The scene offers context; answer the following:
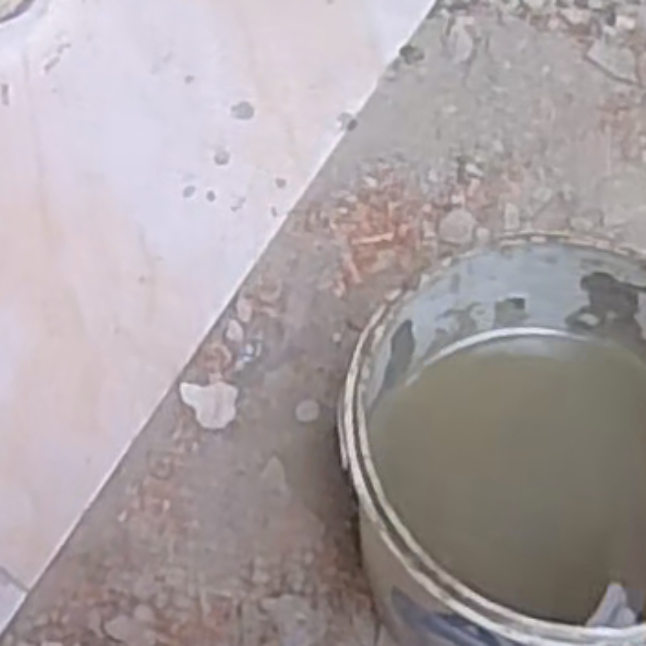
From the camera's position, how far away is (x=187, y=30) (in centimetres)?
77.3

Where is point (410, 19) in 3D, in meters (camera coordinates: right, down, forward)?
(0.061, -0.208, 0.782)

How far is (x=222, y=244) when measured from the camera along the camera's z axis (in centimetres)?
73.0

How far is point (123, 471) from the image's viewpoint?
0.689 meters

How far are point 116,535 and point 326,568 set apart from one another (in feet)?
0.394

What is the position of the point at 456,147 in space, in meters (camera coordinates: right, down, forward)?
(0.087, -0.115, 0.760)

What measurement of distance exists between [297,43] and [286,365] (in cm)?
22.4

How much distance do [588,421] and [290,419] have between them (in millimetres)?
167

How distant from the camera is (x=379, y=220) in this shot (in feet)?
2.439

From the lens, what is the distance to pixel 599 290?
1.933ft

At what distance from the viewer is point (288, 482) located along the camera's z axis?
0.688 metres

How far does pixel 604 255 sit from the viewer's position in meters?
0.556

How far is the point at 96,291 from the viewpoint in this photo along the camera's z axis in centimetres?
71.8

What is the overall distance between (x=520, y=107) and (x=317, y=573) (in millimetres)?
326

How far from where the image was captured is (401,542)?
0.497 m

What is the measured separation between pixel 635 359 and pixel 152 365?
0.903ft

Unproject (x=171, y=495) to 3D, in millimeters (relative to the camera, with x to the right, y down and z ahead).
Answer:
(-89, 98, 686)
